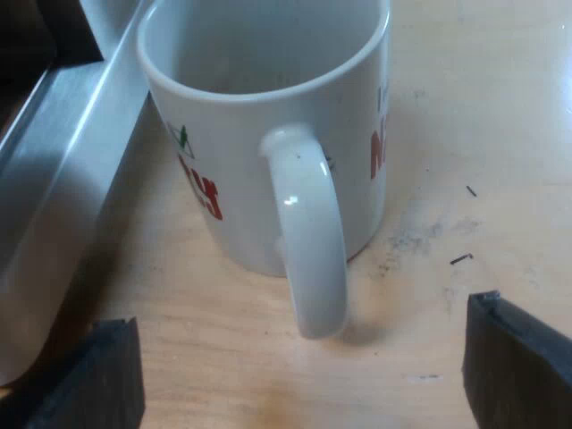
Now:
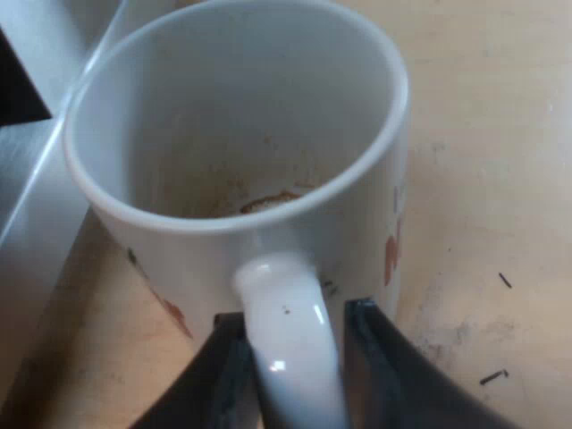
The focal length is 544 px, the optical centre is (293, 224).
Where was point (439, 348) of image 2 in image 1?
[418, 240]
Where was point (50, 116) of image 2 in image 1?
[102, 59]
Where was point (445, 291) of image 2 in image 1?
[423, 200]
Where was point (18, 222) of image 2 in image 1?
[82, 137]
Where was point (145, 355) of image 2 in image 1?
[180, 252]
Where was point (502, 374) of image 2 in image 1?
[468, 256]
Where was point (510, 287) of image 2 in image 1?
[475, 196]
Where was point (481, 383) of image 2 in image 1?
[451, 263]
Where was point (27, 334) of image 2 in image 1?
[89, 227]
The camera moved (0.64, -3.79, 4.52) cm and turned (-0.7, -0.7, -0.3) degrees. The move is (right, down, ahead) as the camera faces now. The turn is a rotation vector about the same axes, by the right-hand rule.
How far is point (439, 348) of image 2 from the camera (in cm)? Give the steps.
In image 1: (418, 240)
Lens distortion: small
Corrected for the turn = (418, 240) rotated by (0.7, 0.7, 0.3) degrees = (425, 234)
Disparity in y = 234 - 348 = -114 px
Pixels from centre = 234 - 224 = 10 px
Depth = (focal length × move down - pixels from centre × move ahead) / disparity = (544 × (-3.79) - 10 × 4.52) / (-114) = (-2061.76 - 45.2) / (-114) = -2106.96 / (-114) = 18.5 cm
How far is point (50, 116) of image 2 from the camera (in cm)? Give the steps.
In image 1: (102, 59)
Lens distortion: small
Corrected for the turn = (102, 59) rotated by (0.7, 0.7, 0.3) degrees = (110, 51)
Disparity in y = 51 - 116 = -65 px
Pixels from centre = 51 - 224 = -173 px
Depth = (focal length × move down - pixels from centre × move ahead) / disparity = (544 × (-3.79) - (-173) × 4.52) / (-65) = (-2061.76 - (-781.96)) / (-65) = -1279.8 / (-65) = 19.7 cm
